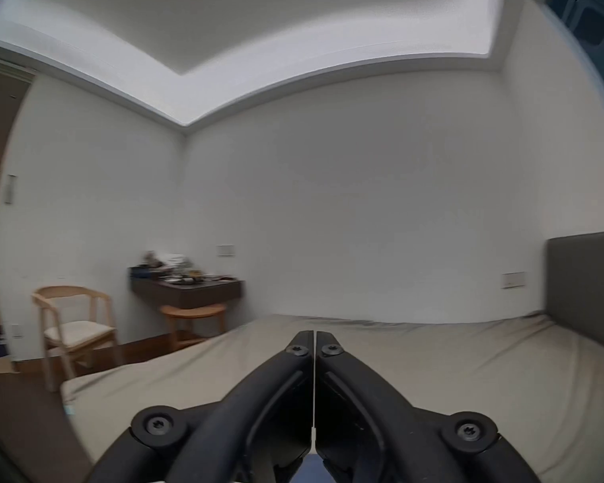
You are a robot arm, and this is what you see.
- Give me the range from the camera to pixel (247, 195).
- ~1.87 metres.
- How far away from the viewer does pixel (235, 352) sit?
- ~1.00 metres.
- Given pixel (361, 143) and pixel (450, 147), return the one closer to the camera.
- Pixel (450, 147).
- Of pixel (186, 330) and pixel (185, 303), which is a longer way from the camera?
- Pixel (186, 330).
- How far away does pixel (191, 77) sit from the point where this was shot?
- ~1.69 metres.
